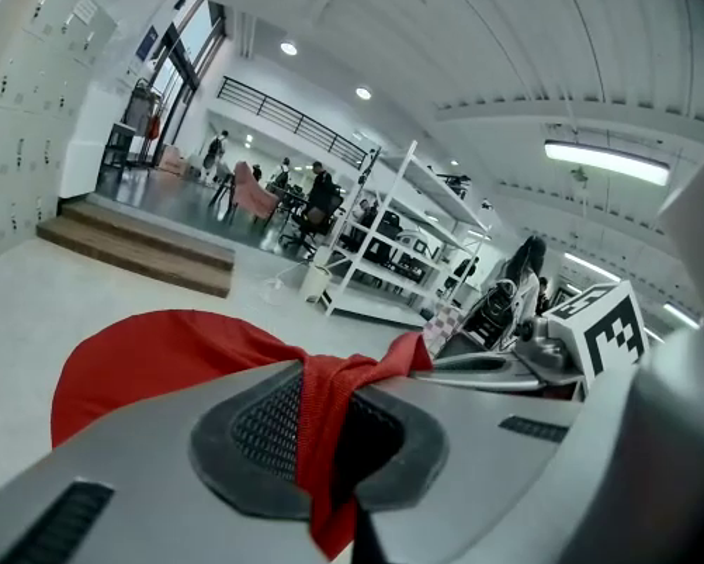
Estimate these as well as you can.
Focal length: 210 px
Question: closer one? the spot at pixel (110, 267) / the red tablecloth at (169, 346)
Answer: the red tablecloth at (169, 346)

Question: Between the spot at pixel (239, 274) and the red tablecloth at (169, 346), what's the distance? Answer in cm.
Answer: 191.5 cm

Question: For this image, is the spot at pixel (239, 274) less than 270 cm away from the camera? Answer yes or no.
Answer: yes

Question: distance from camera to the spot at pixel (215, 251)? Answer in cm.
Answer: 177.3 cm

